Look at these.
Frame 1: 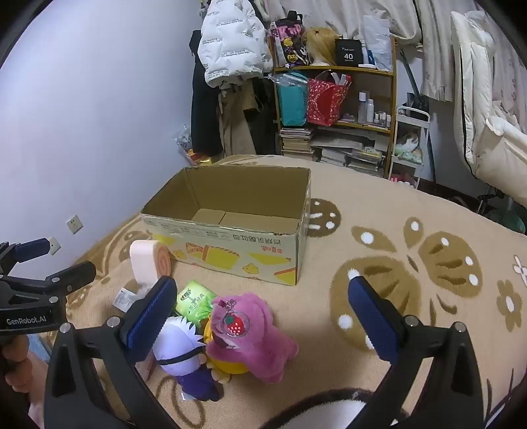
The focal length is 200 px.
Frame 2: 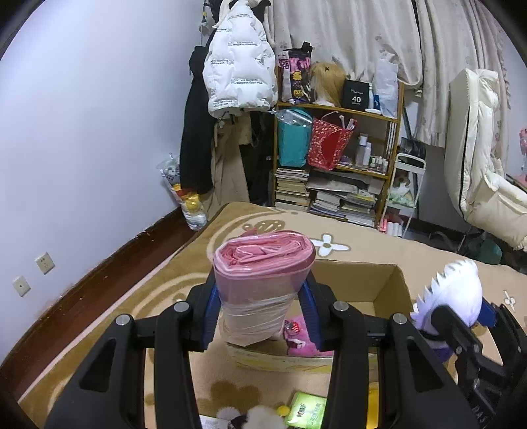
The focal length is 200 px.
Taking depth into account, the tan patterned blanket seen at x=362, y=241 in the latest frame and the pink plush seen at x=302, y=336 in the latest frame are 35 centimetres apart.
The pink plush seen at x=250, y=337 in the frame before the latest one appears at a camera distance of 15 centimetres.
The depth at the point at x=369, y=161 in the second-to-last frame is 103 centimetres.
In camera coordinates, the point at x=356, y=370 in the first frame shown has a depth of 17 centimetres.
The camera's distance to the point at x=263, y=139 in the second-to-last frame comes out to 126 centimetres.
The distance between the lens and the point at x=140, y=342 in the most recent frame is 6 centimetres.
